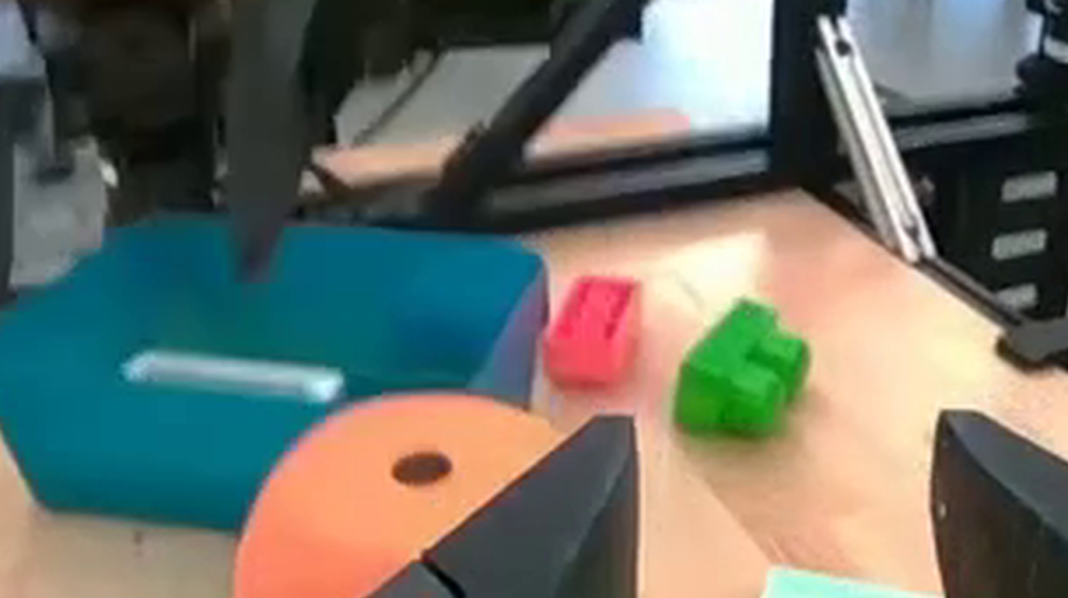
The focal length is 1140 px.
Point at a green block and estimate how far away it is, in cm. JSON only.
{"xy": [744, 375], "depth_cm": 45.3}
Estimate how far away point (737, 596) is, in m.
0.38
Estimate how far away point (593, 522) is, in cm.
8.1
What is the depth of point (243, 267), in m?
0.18
